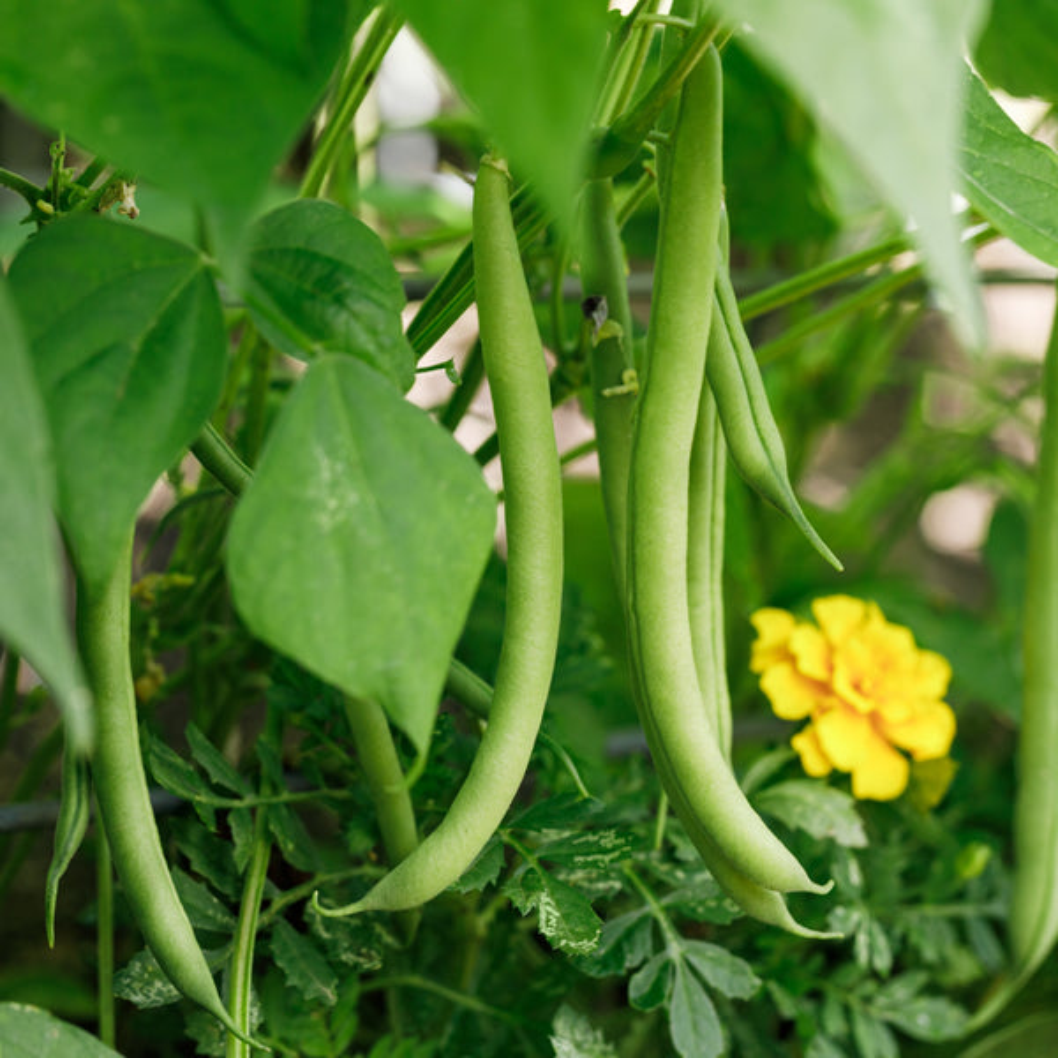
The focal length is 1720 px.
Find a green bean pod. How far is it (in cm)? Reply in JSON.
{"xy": [670, 501], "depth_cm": 27.3}
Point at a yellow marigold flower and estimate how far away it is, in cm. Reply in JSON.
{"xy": [854, 692], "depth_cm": 37.0}
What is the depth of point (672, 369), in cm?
27.2
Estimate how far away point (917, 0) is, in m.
0.200
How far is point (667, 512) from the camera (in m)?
0.273
